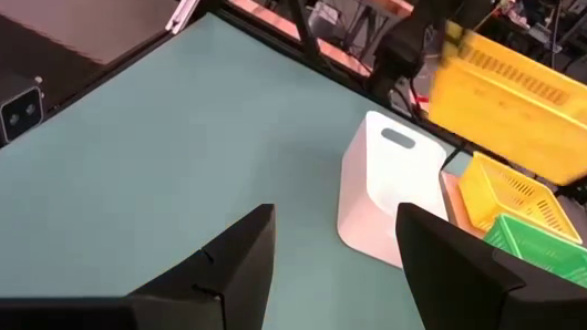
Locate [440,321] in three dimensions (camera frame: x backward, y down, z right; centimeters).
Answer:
(-8.2, 3.6, 3.4)

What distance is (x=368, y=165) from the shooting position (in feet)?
1.330

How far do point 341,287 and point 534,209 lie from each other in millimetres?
364

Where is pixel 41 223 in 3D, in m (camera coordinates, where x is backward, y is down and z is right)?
(-0.294, 0.046, -0.200)

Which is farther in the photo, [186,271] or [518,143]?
[518,143]

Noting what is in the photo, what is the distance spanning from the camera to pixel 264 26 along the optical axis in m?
0.680

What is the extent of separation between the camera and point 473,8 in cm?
26.5

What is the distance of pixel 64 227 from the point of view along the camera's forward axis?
0.981ft

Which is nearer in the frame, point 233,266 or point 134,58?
point 233,266

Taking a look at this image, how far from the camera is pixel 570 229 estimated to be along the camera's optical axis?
470 mm

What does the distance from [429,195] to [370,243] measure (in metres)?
0.117

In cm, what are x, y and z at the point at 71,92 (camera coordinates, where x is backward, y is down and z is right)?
(-39.2, -7.7, -23.6)

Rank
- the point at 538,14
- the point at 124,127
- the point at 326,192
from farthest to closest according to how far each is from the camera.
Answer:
the point at 538,14, the point at 326,192, the point at 124,127

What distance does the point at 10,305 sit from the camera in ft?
0.118

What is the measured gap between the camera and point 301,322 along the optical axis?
0.327 meters

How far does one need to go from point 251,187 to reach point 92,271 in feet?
0.587

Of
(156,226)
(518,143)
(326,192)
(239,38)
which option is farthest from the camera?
(239,38)

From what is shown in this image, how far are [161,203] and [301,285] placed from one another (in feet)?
0.517

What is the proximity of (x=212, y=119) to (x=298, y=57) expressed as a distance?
26.9 centimetres

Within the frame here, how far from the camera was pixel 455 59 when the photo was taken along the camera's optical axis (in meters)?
0.266

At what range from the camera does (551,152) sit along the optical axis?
27.2 centimetres

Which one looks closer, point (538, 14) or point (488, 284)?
point (488, 284)

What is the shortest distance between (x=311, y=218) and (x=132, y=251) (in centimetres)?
19.4
